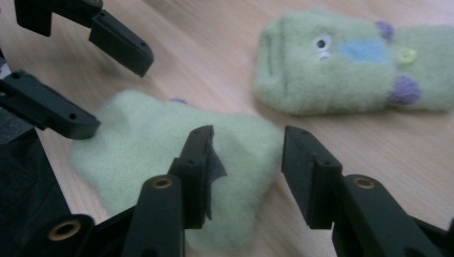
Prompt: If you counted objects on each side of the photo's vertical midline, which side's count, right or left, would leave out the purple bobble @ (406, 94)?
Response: left

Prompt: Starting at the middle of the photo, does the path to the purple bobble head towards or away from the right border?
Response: towards

